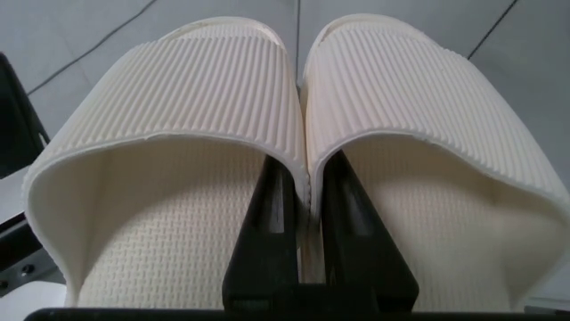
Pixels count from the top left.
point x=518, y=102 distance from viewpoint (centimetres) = 37.0
